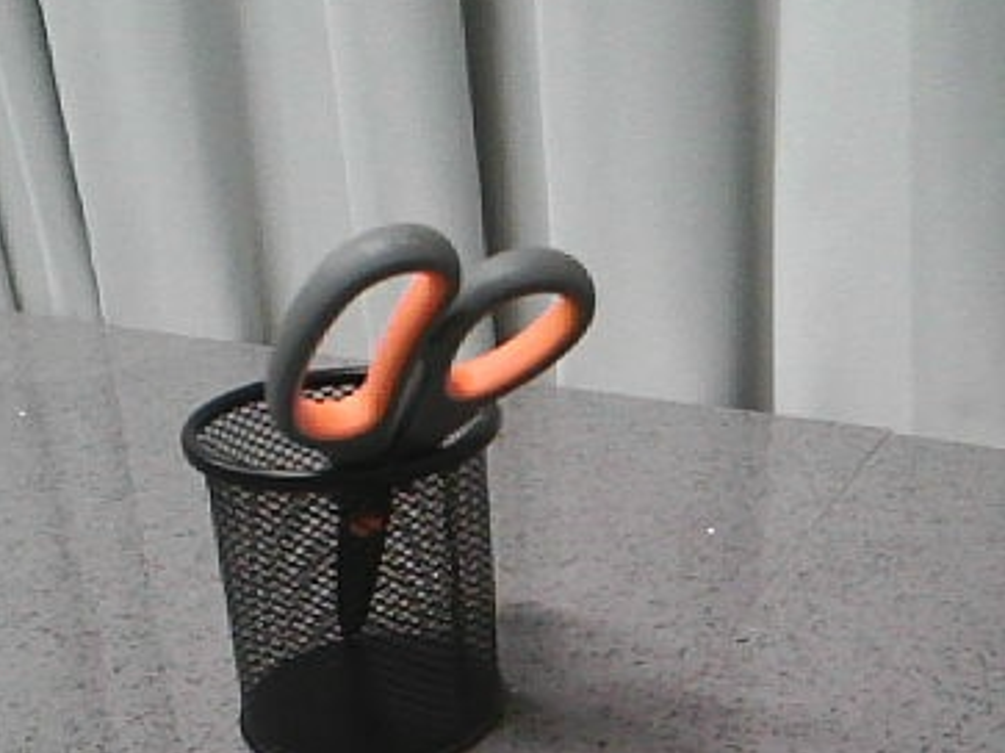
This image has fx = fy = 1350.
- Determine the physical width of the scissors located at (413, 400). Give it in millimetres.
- It's about 78 millimetres across.
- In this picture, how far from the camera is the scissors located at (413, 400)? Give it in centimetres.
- About 34.0 centimetres from the camera.
